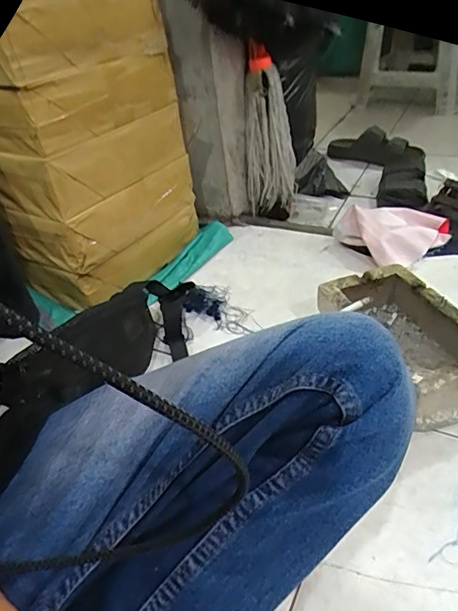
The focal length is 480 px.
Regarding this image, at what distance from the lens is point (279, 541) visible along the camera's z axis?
0.937ft

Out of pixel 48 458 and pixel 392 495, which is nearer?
pixel 48 458

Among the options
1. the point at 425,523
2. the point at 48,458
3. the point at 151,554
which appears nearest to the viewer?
the point at 151,554

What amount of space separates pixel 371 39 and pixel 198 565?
170.2 centimetres

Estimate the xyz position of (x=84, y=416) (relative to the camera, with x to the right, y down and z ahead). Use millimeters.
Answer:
(-106, 82, 352)

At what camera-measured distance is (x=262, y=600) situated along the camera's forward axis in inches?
11.10

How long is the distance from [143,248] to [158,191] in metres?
0.10

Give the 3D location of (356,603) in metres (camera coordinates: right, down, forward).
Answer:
(0.108, 0.252, 0.405)

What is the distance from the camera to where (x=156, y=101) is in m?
0.75

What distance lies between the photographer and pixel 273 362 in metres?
0.32

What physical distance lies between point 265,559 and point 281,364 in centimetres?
11.7

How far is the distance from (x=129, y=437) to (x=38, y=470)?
0.217 feet

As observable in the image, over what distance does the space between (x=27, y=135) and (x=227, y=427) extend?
47.8cm

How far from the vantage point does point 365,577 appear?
16.58 inches

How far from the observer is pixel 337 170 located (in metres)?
1.26

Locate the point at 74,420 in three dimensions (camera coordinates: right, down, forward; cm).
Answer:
(-11.4, 8.5, 35.3)

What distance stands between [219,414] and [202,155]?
27.88 inches

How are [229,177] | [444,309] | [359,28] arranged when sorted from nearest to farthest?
1. [444,309]
2. [229,177]
3. [359,28]

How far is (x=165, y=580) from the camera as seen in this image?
28.1cm

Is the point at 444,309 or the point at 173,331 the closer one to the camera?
the point at 444,309

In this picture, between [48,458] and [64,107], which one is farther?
[64,107]

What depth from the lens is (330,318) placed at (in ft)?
1.08

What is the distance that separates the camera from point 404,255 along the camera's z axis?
80.4cm
